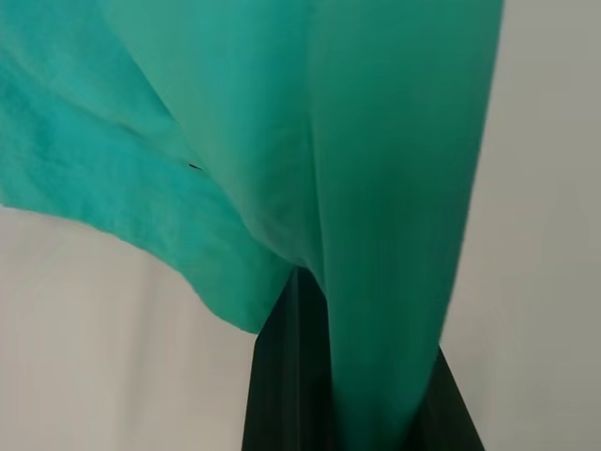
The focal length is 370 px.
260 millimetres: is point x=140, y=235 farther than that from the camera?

No.

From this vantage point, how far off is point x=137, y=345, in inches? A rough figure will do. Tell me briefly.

The camera is separated from point x=137, y=345 by 7 inches.

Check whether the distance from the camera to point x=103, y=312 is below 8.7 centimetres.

No.

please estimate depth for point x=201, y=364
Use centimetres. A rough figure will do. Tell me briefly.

The range from the camera to point x=201, y=364 is 17 centimetres.

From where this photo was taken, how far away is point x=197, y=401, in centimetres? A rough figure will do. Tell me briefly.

Along the camera's viewing axis, point x=197, y=401 is 17 centimetres out.

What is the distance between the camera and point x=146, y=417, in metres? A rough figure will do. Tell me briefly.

Point x=146, y=417 lies at roughly 0.18 metres from the camera.

